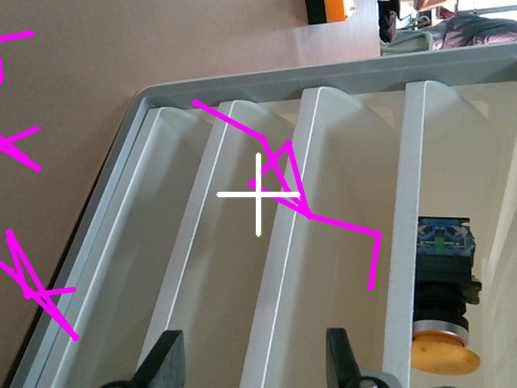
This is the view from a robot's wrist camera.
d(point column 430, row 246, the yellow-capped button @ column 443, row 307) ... 3.3 cm
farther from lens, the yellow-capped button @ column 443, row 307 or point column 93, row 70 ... point column 93, row 70
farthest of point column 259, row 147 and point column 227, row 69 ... point column 227, row 69
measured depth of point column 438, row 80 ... 24.8 cm
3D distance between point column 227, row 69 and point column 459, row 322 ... 36.1 cm
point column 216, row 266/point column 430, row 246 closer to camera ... point column 430, row 246
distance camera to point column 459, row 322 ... 19.9 cm
